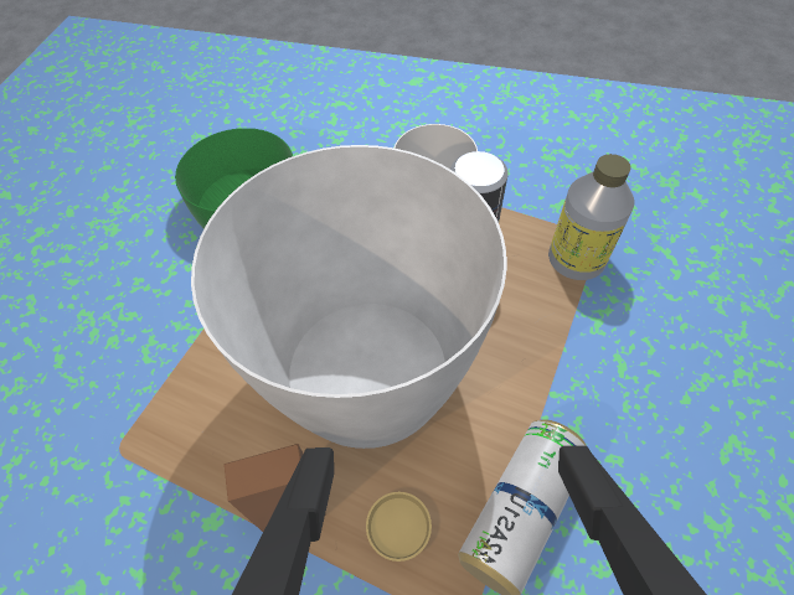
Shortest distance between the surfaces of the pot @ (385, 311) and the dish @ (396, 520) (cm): 4.1
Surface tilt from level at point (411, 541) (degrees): 0
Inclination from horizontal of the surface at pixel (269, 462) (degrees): 0
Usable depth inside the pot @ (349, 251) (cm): 18.6
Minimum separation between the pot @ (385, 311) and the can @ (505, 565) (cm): 7.2
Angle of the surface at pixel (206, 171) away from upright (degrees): 7
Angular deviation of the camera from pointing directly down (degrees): 33
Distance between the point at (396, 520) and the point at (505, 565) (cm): 10.4
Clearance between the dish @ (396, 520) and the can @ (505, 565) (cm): 2.9
